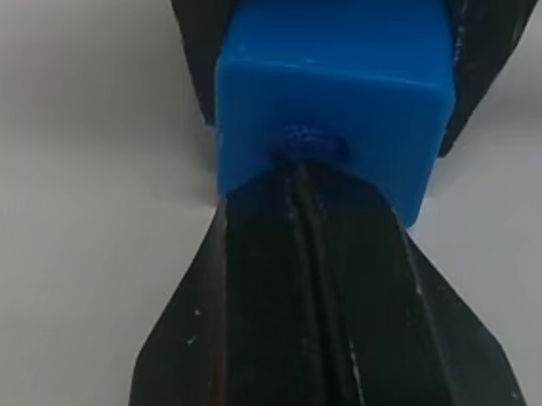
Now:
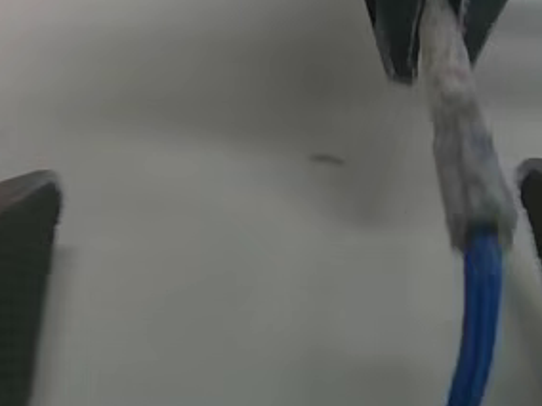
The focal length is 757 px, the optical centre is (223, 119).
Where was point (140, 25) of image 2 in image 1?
[32, 162]
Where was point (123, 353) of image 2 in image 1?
out of view
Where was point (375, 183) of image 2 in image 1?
hidden
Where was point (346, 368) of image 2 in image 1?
out of view
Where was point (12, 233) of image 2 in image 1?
on the gripper
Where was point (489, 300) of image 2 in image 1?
on the gripper
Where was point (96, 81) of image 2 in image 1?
out of view
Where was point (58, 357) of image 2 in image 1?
out of view
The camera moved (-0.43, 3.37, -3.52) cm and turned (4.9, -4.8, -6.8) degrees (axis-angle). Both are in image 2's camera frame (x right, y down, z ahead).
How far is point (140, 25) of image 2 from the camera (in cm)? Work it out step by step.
Same point in image 1: (32, 162)
Lens distortion: small
Without the rotation = (32, 162) rotated by (-4.9, 4.8, 6.8) degrees = (89, 207)
Shift in y = 207 - 25 = 182 px
Pixels from centre = 207 - 119 = 88 px
Depth = (focal length * move down - pixels from centre * move ahead) / shift = (757 * 3.37 - 88 * (-3.52)) / 182 = (2551.09 - (-309.76)) / 182 = 2860.85 / 182 = 15.7 cm
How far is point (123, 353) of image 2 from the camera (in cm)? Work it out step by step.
Same point in image 1: out of view, so can't triangulate
Estimated depth ≈ 10.2 cm
